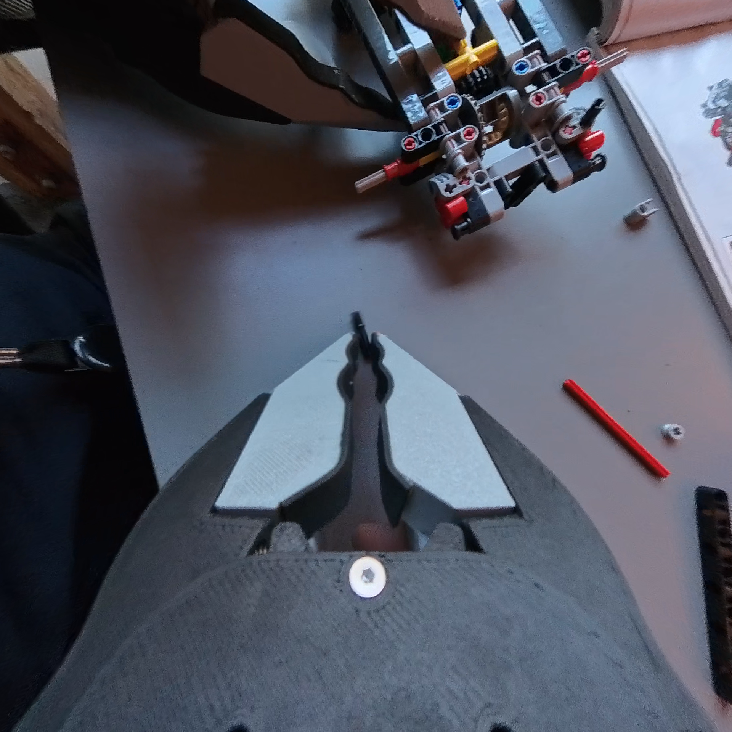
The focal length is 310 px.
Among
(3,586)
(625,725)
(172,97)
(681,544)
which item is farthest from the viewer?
(172,97)

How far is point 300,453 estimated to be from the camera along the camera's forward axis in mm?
76

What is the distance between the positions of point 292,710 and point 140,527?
4.3 centimetres

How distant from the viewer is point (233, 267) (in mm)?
158

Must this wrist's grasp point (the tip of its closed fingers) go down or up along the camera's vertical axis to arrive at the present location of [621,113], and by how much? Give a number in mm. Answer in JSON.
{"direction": "up", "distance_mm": 143}

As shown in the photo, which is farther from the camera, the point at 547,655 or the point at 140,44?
the point at 140,44

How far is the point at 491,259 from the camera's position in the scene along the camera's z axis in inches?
6.56

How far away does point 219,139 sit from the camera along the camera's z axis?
171 millimetres

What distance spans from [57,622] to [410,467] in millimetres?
188

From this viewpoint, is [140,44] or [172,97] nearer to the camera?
[140,44]

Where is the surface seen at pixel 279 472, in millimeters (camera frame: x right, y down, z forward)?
(-20, 25, 71)

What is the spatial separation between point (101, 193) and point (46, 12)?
0.404 feet

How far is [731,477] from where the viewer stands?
15.2 cm

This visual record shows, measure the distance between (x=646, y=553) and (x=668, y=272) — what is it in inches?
5.78

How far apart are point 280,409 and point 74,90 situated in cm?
23.0

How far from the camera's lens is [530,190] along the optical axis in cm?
14.3

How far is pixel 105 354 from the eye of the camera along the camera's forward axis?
6.03 inches

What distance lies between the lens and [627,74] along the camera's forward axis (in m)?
0.189

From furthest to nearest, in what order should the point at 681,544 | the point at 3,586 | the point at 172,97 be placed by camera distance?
the point at 172,97 → the point at 681,544 → the point at 3,586

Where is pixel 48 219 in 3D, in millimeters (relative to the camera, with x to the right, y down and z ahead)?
(-897, -413, 867)

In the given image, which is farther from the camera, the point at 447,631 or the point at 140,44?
the point at 140,44

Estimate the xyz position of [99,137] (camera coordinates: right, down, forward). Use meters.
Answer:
(-0.144, -0.124, 0.166)

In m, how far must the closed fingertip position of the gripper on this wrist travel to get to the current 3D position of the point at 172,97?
0.177

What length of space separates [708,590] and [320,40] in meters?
0.354

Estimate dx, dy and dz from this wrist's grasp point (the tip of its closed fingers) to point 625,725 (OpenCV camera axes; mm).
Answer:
(31, 57, -116)

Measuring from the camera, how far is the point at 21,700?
12.9cm

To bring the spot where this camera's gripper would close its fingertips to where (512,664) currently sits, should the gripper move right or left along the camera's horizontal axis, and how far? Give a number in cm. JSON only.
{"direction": "right", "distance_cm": 2.0}
